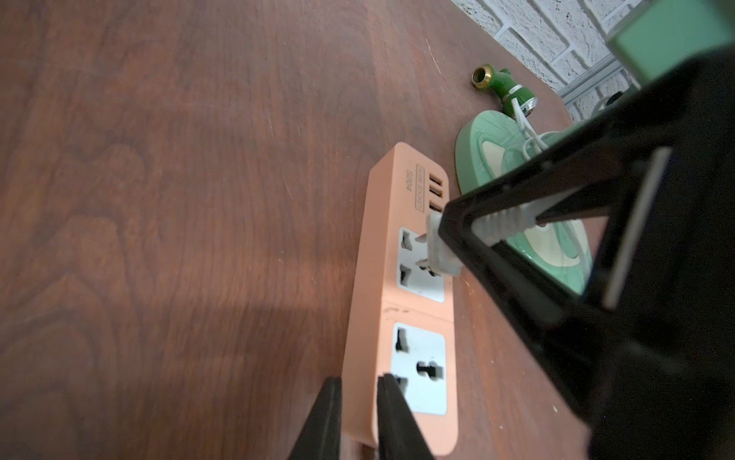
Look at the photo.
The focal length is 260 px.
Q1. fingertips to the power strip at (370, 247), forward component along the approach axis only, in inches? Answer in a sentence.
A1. The power strip at (370, 247) lies ahead of the gripper tips, along the gripper axis, by 2.5 inches.

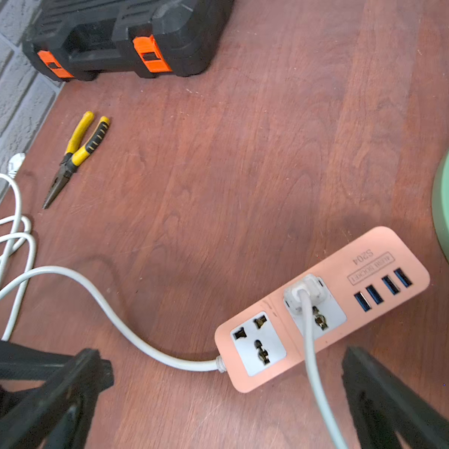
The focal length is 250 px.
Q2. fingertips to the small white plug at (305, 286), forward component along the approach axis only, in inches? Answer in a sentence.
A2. The small white plug at (305, 286) lies ahead of the gripper tips, along the gripper axis, by 3.1 inches.

